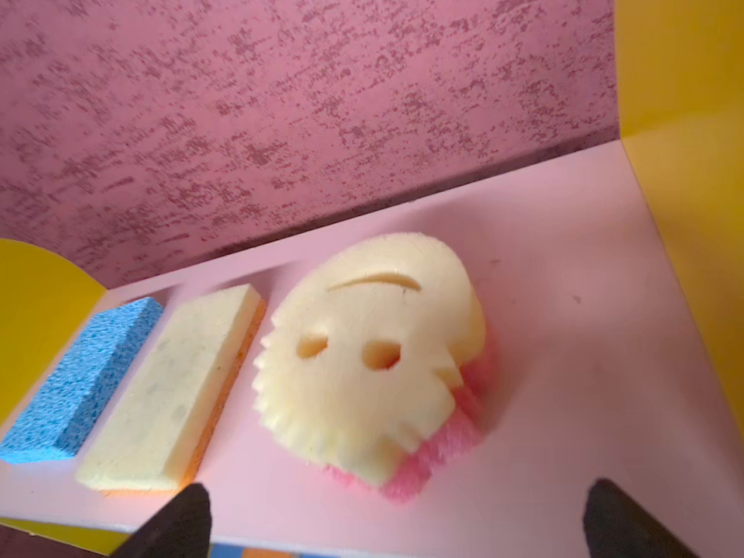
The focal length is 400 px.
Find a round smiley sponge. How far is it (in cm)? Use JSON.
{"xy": [377, 361], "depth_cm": 15.6}
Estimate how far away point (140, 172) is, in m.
0.460
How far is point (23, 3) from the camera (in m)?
0.343
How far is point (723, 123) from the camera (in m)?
0.097
